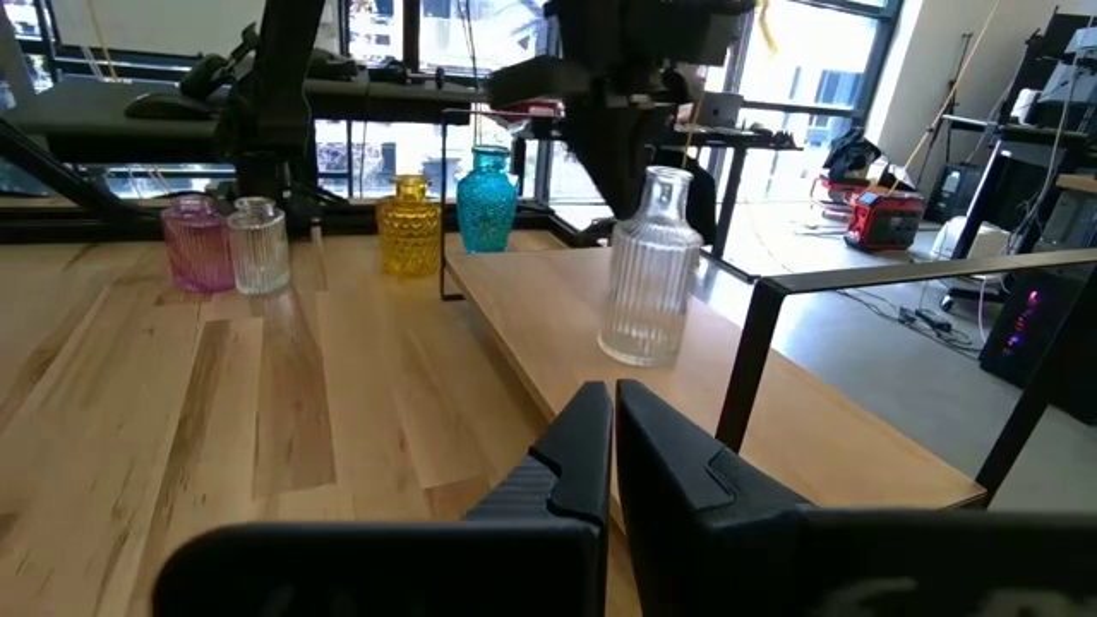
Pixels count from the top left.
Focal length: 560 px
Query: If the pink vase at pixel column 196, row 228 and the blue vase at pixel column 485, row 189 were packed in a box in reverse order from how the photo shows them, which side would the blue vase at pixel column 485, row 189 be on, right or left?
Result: Left.
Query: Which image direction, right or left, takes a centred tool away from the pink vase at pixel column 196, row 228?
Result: Right.
